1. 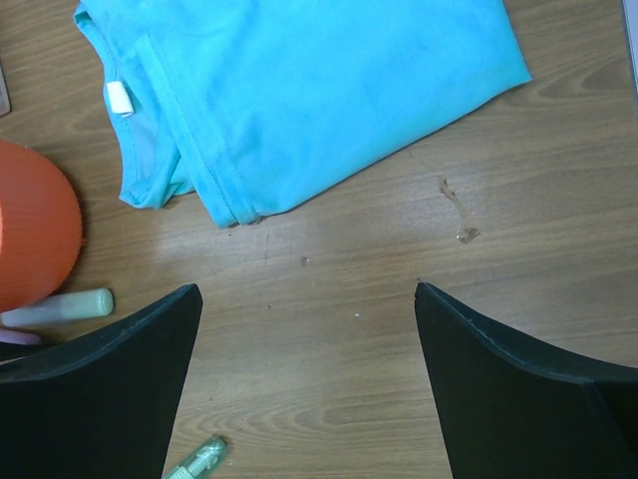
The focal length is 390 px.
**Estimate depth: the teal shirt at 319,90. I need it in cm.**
28.7 cm

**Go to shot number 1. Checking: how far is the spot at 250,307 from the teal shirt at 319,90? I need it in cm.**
17.9 cm

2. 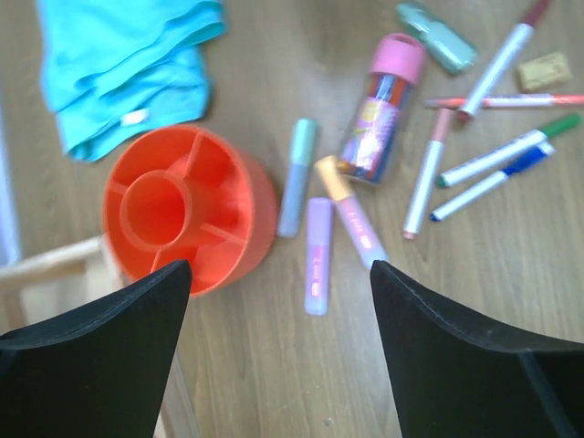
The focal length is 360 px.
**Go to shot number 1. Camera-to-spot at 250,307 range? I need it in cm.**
32.3 cm

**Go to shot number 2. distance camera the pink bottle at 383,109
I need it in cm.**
30.7 cm

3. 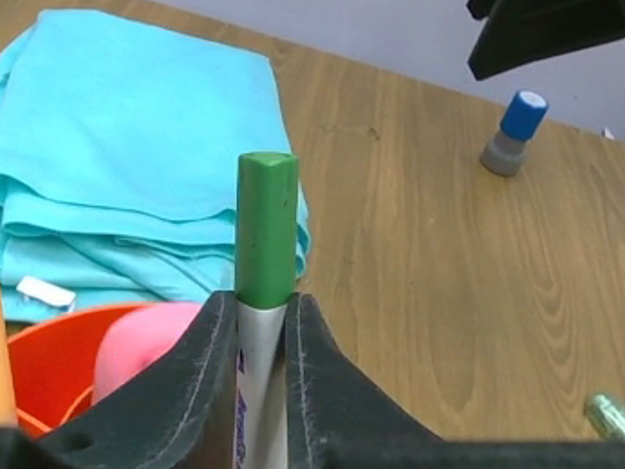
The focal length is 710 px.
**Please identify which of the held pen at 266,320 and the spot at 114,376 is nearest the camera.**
the held pen at 266,320

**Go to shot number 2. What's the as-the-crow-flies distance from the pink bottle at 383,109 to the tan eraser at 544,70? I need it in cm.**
13.7 cm

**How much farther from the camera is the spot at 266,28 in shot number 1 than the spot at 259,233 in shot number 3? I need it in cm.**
15.9 cm

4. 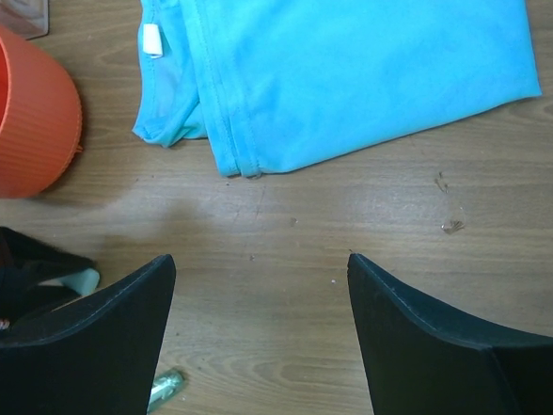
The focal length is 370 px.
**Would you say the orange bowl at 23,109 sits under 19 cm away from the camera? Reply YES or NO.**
NO

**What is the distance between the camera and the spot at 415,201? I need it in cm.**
29.2 cm

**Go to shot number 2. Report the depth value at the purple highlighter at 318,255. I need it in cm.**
35.4 cm

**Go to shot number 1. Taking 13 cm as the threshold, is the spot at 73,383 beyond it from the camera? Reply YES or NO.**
NO

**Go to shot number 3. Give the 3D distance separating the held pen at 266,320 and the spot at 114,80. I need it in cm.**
39.5 cm

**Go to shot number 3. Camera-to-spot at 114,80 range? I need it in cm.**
48.9 cm

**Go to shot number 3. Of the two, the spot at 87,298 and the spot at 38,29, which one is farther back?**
the spot at 38,29

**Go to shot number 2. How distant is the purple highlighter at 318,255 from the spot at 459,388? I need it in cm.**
28.3 cm

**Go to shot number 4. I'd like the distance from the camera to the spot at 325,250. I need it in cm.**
30.4 cm

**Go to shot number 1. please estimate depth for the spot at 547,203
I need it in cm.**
27.3 cm

